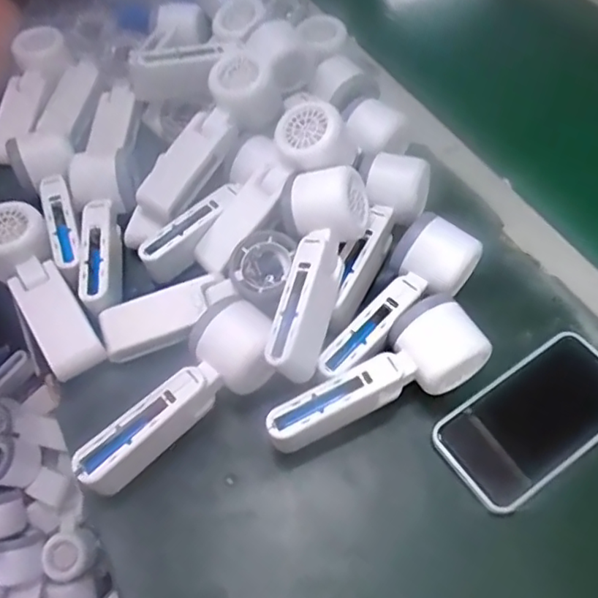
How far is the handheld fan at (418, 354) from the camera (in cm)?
41.5
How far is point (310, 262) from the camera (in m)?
0.408
